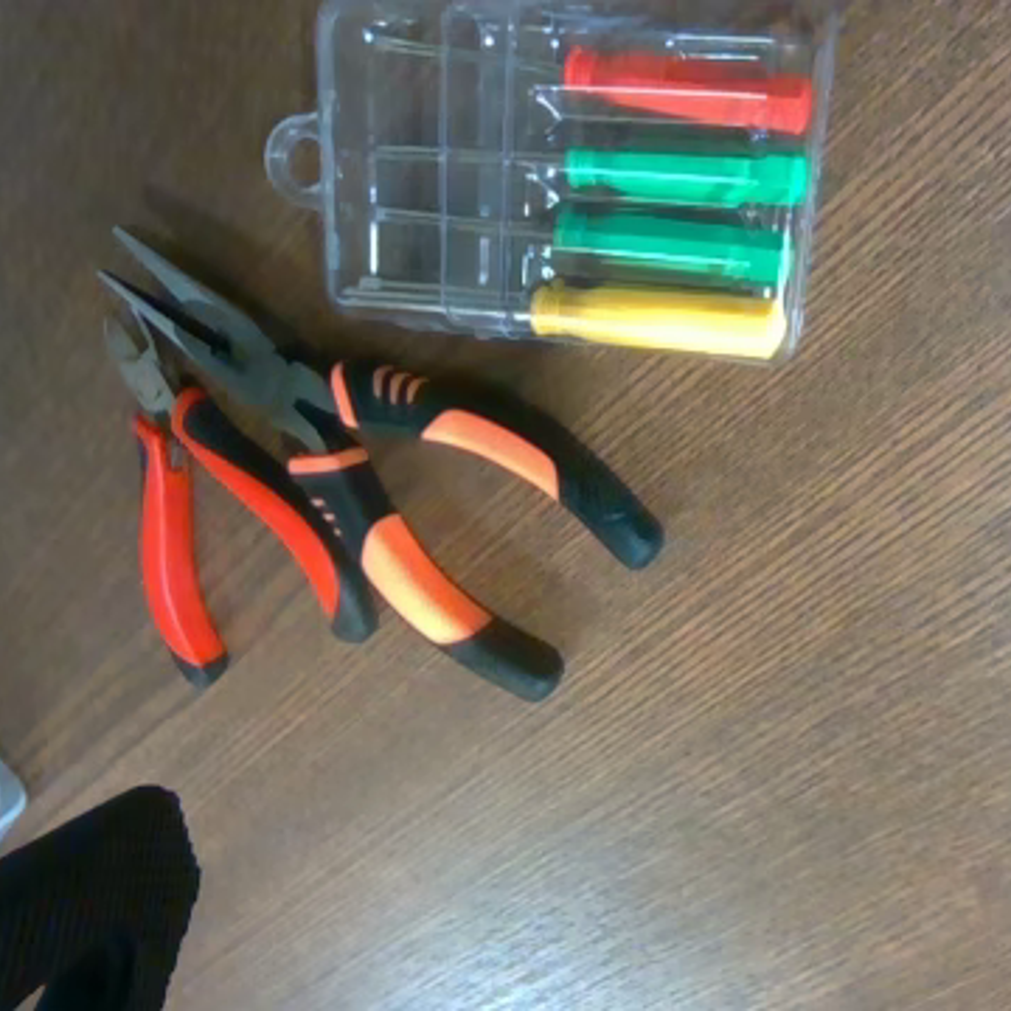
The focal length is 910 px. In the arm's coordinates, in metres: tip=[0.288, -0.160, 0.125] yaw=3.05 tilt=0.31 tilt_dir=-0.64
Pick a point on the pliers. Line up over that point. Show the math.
Pliers: pixel (341, 402)
Going straight down, the gripper lands at: (773, 504)
Gap right in the picture ≈ -0.106 m
Gap up in the picture ≈ 0.021 m
Picture right, in the arm's axes = (cos(yaw), sin(yaw)) = (cos(3.05), sin(3.05)) = (-0.996, 0.091)
Picture up, in the arm's axes = (-sin(yaw), cos(yaw)) = (-0.091, -0.996)
Move = gap right × picture right + gap up × picture up = -0.106 × (-0.996, 0.091) + 0.021 × (-0.091, -0.996) = (0.104, -0.031) m
New position = tip + move = (0.288, -0.160) + (0.104, -0.031) = (0.392, -0.191) m
Distance to move = √(0.104² + (-0.031)²) = 0.109 m
Lined up before the move (within 0.02 m)? 0.109 ≥ 0.02, so no
